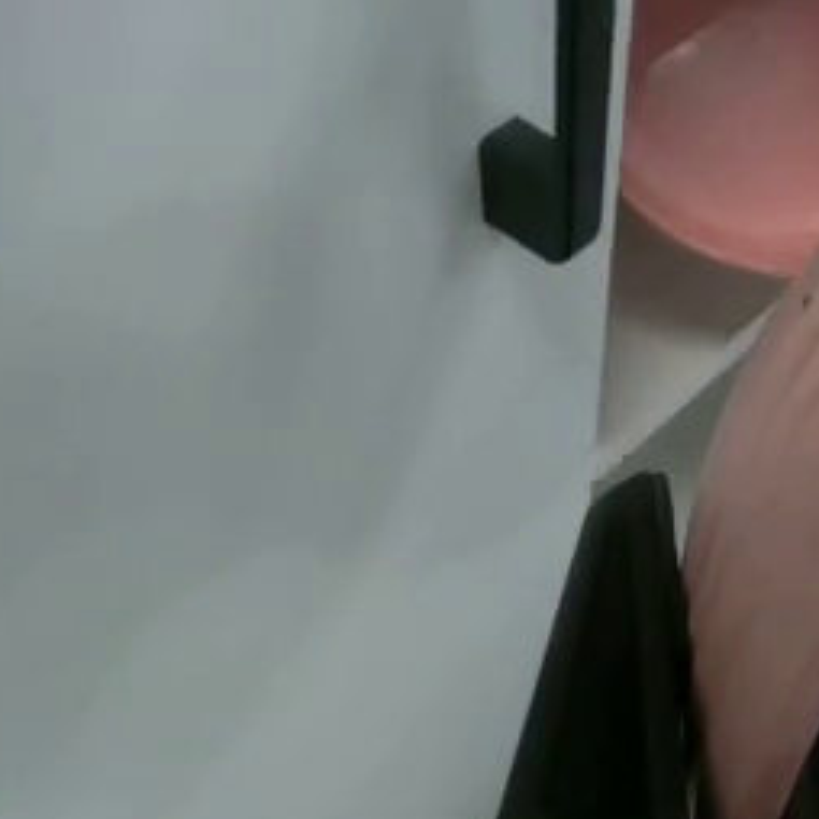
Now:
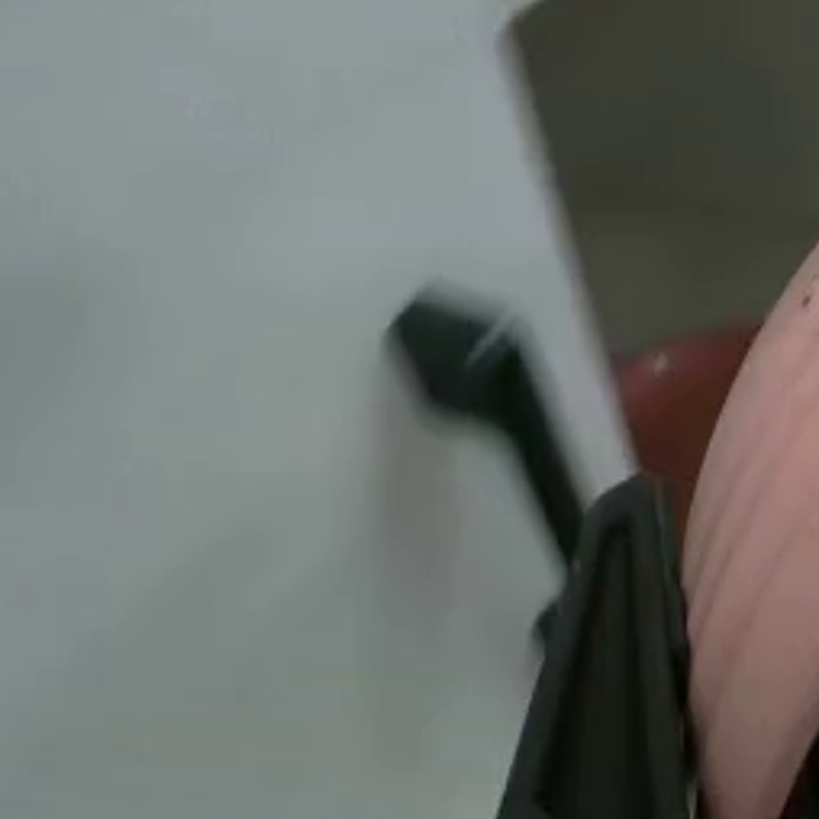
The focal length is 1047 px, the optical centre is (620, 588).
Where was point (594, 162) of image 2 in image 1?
out of view
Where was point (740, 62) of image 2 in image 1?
out of view
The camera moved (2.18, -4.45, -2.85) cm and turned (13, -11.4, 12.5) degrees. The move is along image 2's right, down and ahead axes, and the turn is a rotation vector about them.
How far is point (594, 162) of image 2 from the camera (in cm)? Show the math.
Match in image 1: out of view, so can't triangulate
Depth by eye ≈ 61.0 cm
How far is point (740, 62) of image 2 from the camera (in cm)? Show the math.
Match in image 1: out of view, so can't triangulate
Depth by eye ≈ 51.3 cm
